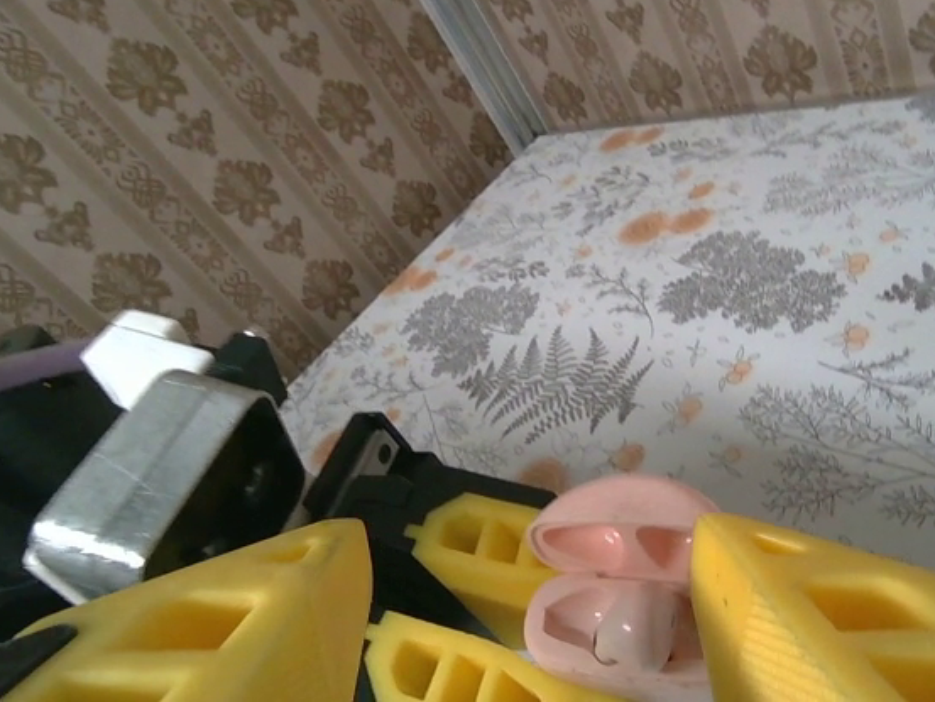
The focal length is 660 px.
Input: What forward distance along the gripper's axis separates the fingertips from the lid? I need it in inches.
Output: 1.3 inches
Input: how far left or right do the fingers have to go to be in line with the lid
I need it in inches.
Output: 0.8 inches right
